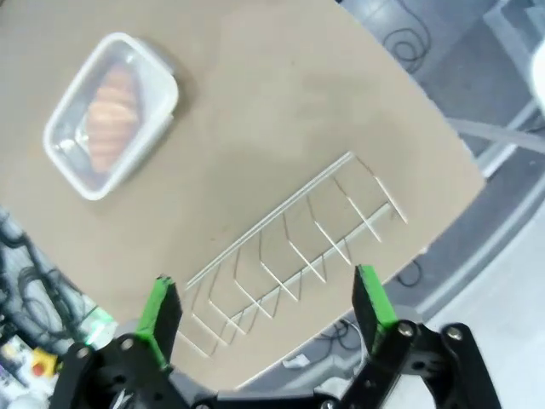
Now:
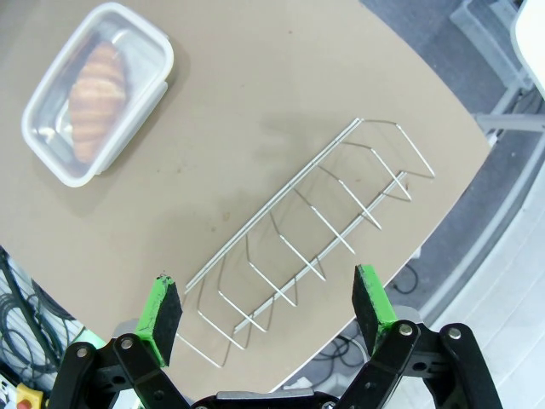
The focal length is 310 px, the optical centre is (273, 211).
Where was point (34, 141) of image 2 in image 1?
[55, 156]
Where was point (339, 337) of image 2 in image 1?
[340, 321]
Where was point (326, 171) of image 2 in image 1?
[316, 198]
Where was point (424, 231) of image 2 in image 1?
[405, 257]
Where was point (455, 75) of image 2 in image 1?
[480, 77]
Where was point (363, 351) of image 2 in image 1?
[361, 336]
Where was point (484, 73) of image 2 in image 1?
[510, 78]
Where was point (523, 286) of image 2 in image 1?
[521, 297]
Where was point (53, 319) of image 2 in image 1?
[71, 292]
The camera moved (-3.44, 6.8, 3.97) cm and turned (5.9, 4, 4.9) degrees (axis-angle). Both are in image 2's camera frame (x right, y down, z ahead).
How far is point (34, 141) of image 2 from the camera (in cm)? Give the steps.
In image 1: (55, 156)
Lens distortion: too large to triangulate
Estimated depth ≈ 27.7 cm
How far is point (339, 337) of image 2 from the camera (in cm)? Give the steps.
In image 1: (340, 321)
Lens distortion: too large to triangulate
Estimated depth ≈ 145.1 cm
